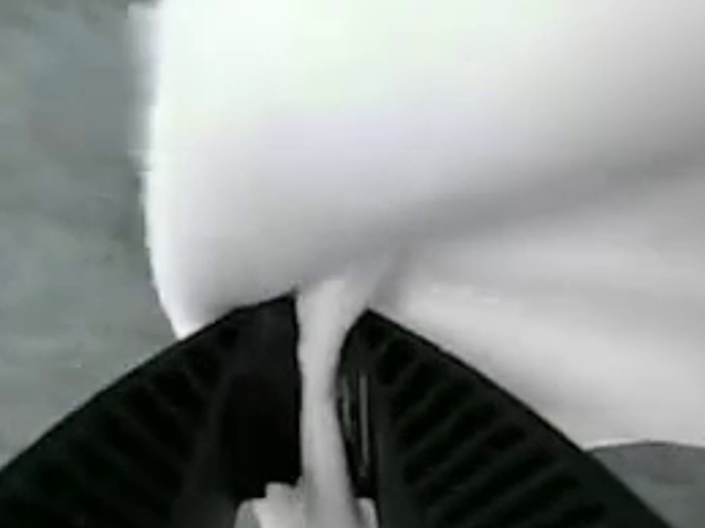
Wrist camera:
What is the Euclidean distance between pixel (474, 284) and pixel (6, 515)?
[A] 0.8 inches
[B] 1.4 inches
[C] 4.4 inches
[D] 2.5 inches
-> D
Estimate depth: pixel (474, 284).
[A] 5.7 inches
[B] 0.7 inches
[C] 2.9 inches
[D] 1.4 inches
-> A
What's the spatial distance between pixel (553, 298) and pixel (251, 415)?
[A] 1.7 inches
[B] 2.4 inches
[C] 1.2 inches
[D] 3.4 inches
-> A
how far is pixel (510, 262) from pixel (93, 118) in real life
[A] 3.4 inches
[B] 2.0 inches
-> B
